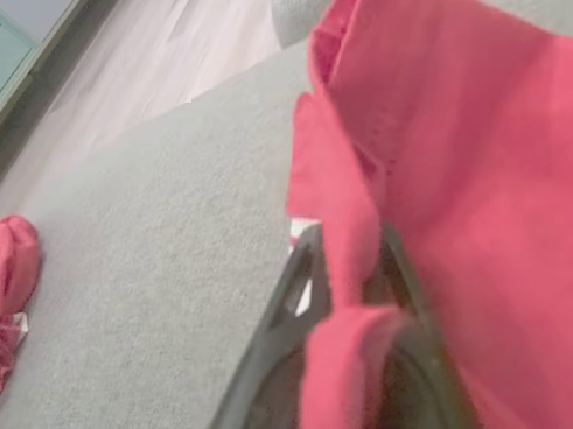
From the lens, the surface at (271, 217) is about 26 centimeters away.
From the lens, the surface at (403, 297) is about 9 centimeters away.
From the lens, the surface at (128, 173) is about 44 centimeters away.
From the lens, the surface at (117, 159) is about 48 centimeters away.
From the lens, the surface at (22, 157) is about 223 centimeters away.
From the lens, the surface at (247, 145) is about 33 centimeters away.
